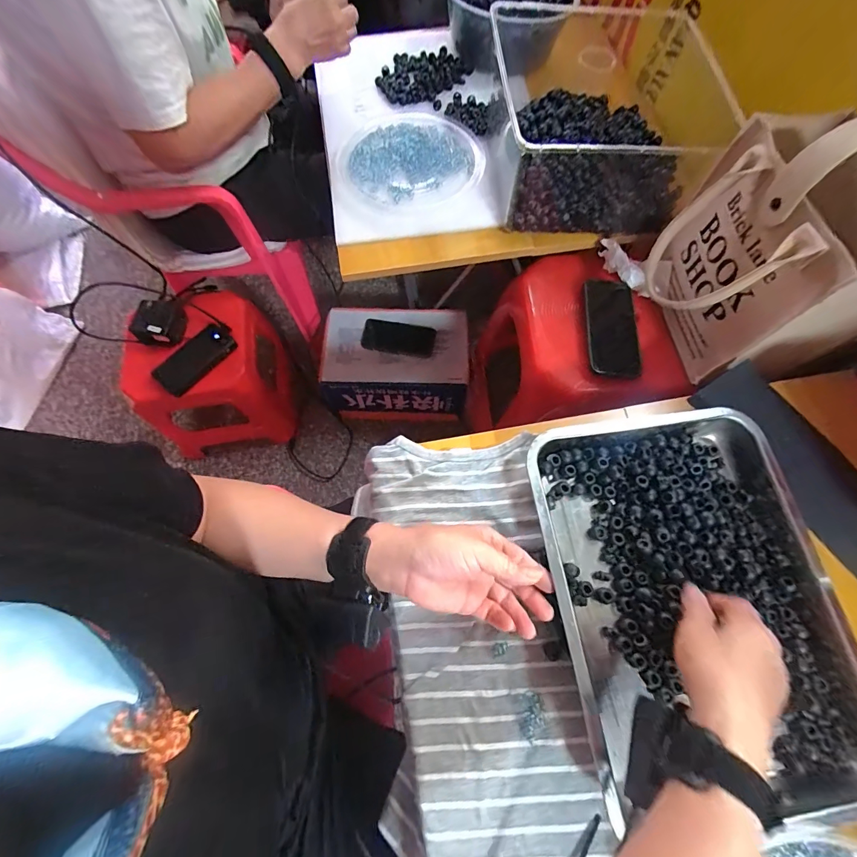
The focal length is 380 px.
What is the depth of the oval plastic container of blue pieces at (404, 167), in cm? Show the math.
Edges: (341, 165), (485, 165)
True span ~ 23.7 cm
Apparent span = 485 - 341 = 144 px
Distance from the camera = focal length * true span / apparent span = 380 * 23.7 / 144 = 62.5 cm
